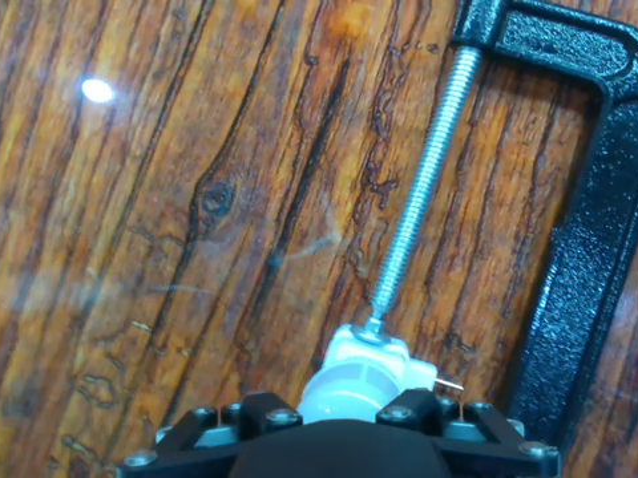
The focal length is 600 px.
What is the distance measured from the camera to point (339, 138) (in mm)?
362

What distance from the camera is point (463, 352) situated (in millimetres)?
358

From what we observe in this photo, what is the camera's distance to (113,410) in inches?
15.06

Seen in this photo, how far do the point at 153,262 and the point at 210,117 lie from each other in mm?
96

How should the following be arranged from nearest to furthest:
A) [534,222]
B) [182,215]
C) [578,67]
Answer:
[578,67]
[534,222]
[182,215]

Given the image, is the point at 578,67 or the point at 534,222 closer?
the point at 578,67

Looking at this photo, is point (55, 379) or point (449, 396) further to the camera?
point (55, 379)

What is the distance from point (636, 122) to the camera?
329mm

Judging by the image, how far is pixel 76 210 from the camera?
38.2 centimetres

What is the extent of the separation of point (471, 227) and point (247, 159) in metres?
0.141

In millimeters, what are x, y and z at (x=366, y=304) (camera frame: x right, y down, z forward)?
(29, 40, 364)

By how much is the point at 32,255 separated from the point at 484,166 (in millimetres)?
283

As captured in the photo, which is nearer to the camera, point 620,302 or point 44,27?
point 620,302

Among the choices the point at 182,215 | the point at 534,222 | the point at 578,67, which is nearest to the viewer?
the point at 578,67

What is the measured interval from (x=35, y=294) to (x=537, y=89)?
331mm

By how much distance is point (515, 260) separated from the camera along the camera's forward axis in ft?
1.158

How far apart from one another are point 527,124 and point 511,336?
12.7 centimetres

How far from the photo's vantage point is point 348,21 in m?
0.359

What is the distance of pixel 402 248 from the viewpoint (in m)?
0.340

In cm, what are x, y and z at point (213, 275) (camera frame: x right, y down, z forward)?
(-6.5, 2.2, 37.3)

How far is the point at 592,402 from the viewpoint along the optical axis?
0.350 metres

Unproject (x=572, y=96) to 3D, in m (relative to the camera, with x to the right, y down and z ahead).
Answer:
(0.149, -0.084, 0.346)

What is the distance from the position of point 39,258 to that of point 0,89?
0.107 m
